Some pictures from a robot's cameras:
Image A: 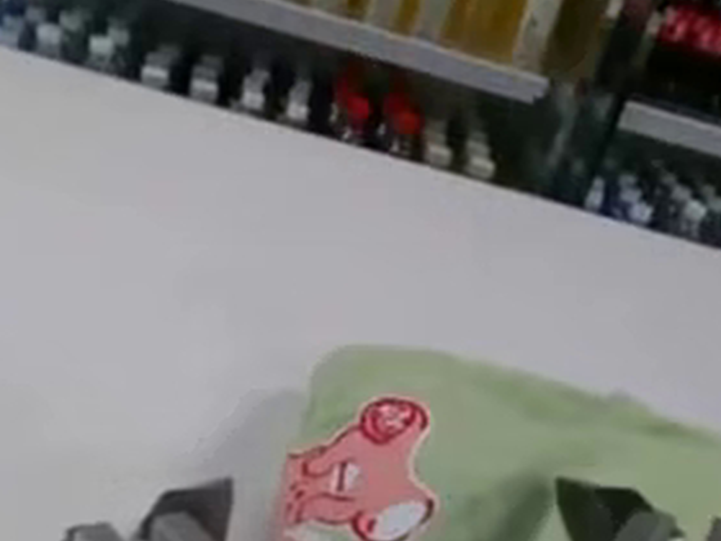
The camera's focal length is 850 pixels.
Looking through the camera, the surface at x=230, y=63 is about 4.6ft away.
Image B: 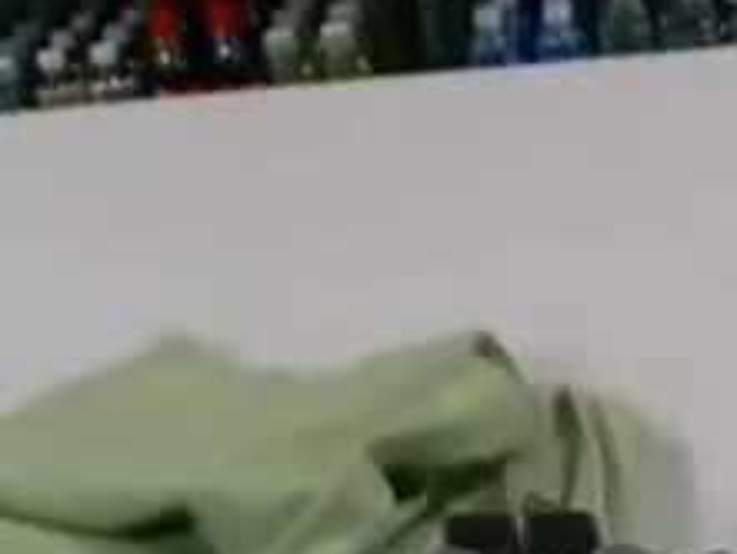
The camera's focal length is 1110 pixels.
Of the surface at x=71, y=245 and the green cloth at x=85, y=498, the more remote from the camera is the surface at x=71, y=245.
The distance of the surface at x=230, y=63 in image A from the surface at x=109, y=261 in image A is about 3.7ft.
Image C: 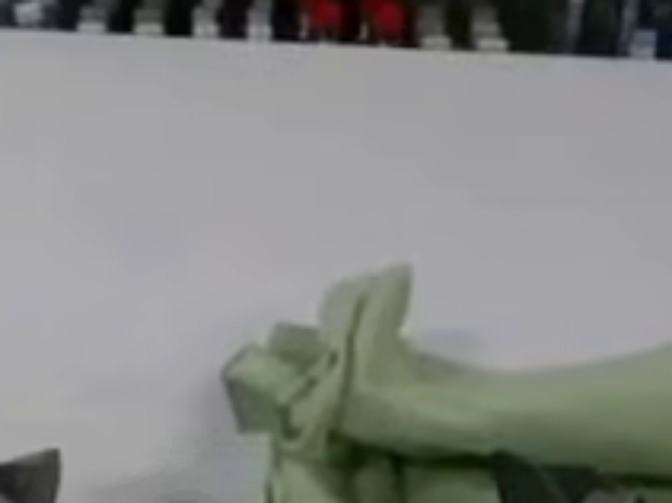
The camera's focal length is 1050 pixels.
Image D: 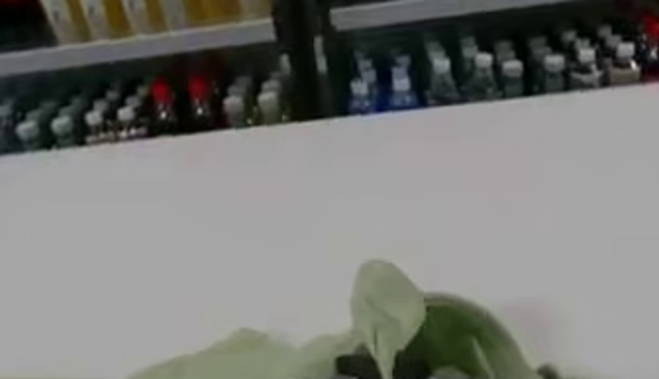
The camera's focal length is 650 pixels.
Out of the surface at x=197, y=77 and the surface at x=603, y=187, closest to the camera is the surface at x=603, y=187.
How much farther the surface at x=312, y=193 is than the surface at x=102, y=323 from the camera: 0.3ft.
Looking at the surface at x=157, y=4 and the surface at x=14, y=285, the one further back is the surface at x=157, y=4.
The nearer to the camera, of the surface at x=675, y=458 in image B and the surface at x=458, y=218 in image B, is the surface at x=675, y=458 in image B.
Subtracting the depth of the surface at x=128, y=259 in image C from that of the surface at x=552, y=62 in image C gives 0.7ft.
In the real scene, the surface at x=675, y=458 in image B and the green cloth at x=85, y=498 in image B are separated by 0.6ft, point to point.
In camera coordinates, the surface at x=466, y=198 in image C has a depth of 1.4ft.
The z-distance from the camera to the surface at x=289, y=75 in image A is 4.6ft.
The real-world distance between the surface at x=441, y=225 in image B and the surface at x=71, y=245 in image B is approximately 0.5ft.
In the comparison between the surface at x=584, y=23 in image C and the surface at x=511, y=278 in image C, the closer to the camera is the surface at x=511, y=278 in image C.
